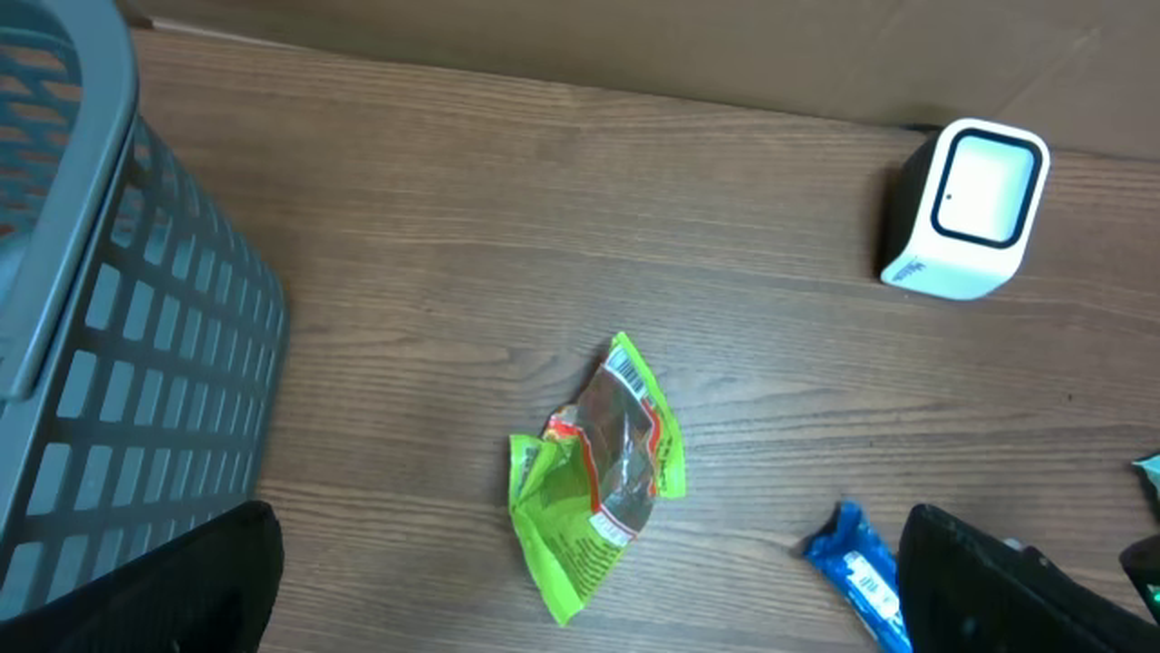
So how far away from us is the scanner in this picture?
It's about 45.6 centimeters away.
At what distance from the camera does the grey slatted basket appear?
Roughly 24.1 centimeters from the viewpoint.
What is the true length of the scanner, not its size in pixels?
It's about 14.2 centimeters long.
